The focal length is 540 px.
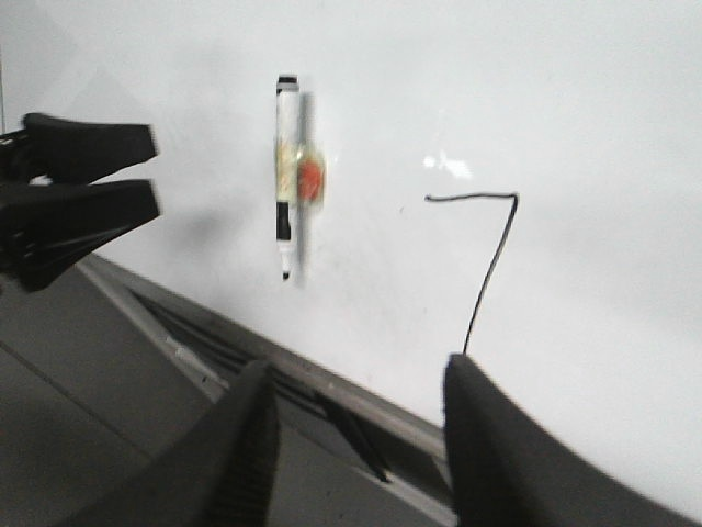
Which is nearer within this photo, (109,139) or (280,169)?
(109,139)

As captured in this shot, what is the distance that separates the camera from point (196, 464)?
74 mm

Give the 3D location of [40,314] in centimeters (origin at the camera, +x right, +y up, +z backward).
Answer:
(-62.0, -12.3, -106.6)

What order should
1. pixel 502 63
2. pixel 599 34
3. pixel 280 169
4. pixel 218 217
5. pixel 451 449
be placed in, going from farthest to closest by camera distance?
pixel 218 217 → pixel 280 169 → pixel 502 63 → pixel 599 34 → pixel 451 449

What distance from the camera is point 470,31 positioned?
0.979 ft

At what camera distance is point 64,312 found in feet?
3.59

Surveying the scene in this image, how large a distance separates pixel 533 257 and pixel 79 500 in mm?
1344

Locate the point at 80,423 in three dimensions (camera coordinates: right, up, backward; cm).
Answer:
(-60.8, -37.8, -119.9)

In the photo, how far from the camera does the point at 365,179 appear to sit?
36.1 centimetres

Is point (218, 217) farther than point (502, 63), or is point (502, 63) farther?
point (218, 217)

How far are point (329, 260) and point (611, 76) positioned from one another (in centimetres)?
21.6

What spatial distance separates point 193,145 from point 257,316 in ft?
0.56

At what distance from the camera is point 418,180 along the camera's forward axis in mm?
332

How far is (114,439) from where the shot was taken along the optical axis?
4.158ft

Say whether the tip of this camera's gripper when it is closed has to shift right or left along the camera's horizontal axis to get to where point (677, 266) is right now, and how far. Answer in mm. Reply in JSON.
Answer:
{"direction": "right", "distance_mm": 144}

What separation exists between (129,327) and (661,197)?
1.16m

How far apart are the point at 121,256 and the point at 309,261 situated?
1.038ft

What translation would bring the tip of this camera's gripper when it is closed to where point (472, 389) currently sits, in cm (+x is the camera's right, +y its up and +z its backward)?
(2.0, 0.8, 2.2)

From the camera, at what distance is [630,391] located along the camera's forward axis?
0.863ft

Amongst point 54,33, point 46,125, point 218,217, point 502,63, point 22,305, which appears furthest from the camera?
point 22,305

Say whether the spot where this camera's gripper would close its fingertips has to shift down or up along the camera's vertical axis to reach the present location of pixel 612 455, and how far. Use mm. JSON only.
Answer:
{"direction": "down", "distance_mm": 70}

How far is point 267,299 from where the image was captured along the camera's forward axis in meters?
0.45

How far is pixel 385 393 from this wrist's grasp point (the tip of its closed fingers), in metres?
0.26

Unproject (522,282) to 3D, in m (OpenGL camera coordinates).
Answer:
(0.091, -0.017, -0.294)

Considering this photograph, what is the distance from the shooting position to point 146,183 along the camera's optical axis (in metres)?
0.30

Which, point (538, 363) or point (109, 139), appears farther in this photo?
point (109, 139)

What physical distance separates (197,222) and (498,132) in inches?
12.24
